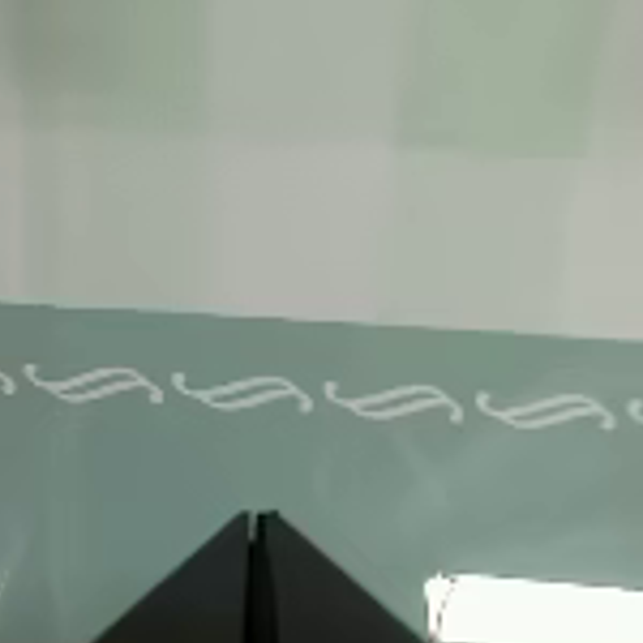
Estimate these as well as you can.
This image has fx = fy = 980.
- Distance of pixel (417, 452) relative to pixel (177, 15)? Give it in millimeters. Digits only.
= 126
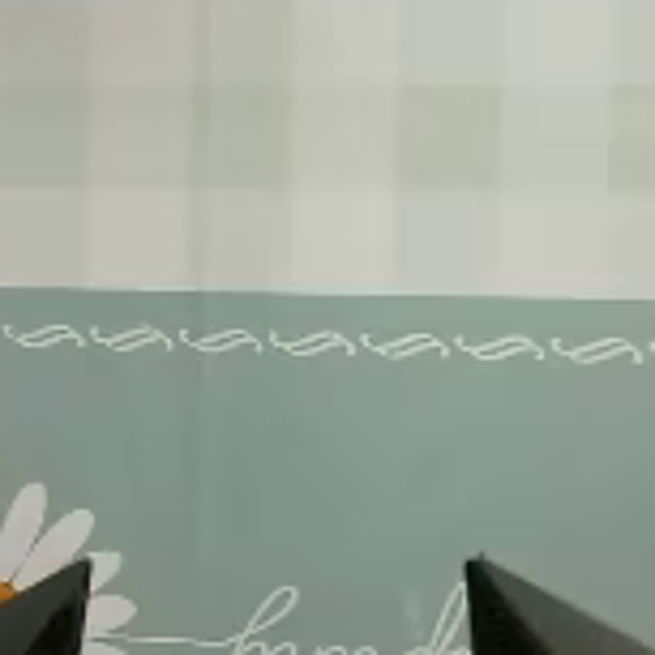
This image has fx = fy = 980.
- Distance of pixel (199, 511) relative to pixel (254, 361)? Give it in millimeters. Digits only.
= 64
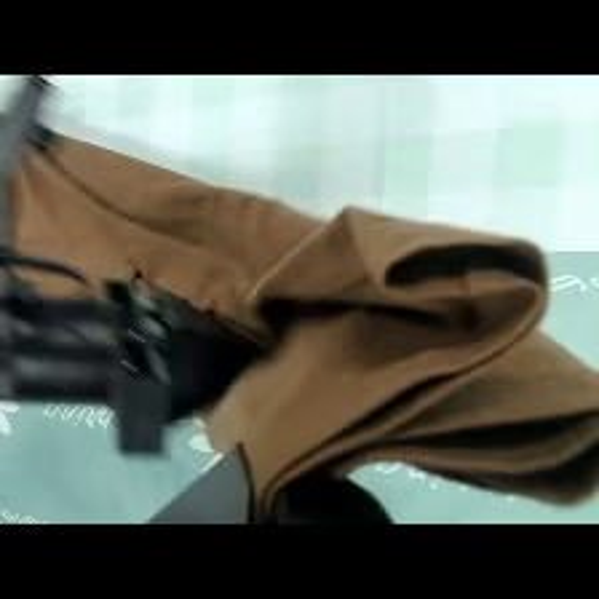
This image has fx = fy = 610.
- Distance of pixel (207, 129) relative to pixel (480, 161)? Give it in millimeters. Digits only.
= 211
